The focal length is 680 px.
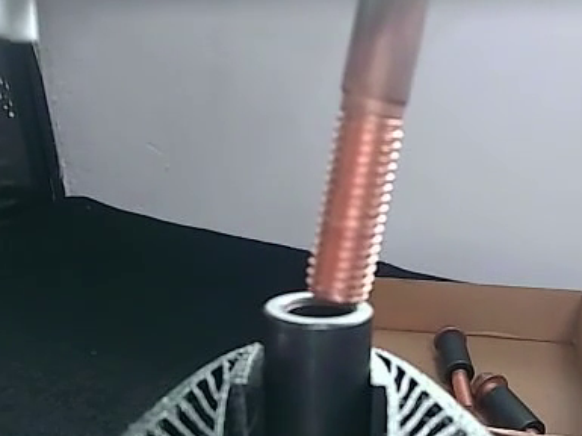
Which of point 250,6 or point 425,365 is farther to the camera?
point 250,6

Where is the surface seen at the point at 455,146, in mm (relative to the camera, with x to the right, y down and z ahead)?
(122, -54, 502)

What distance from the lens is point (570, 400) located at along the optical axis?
362 mm

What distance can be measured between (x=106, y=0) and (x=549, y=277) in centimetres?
46.6

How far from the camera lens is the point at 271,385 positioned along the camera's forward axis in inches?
4.86

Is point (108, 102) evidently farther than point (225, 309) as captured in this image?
Yes

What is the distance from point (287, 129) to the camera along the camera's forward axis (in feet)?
1.922

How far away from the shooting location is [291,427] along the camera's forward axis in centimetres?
12.2

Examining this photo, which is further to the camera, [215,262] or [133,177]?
[133,177]

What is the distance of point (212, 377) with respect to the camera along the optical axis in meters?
0.122

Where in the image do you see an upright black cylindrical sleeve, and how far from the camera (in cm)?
(312, 430), 12.1 cm

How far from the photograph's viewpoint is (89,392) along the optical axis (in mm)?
411

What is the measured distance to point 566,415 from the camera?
0.351 metres

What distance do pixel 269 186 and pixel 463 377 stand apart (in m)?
0.286

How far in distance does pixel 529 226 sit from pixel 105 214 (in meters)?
0.431

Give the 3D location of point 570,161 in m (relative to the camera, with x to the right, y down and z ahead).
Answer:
(0.191, -0.039, 0.456)

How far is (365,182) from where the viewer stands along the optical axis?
117mm

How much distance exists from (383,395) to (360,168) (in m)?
0.042
